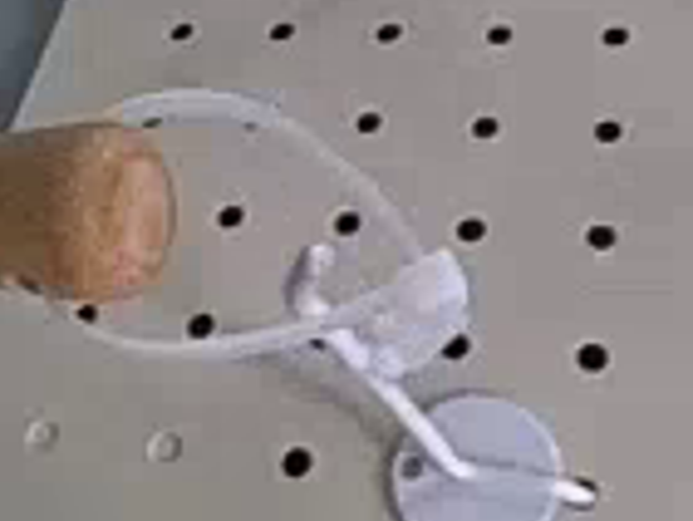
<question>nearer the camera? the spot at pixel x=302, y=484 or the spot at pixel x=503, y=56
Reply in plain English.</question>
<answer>The spot at pixel x=302, y=484, I think.</answer>
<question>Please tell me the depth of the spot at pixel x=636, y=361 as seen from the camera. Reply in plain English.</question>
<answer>Estimated at 21.8 centimetres.</answer>
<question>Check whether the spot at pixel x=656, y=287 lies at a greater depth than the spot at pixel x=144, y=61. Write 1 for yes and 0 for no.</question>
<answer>0</answer>
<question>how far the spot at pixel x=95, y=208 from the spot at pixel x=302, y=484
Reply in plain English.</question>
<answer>Roughly 12.7 centimetres in a straight line.</answer>
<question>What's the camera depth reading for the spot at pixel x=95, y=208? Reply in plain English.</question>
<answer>10.3 centimetres, roughly.</answer>
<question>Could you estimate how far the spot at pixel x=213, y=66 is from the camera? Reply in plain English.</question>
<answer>That's 28.1 centimetres.</answer>
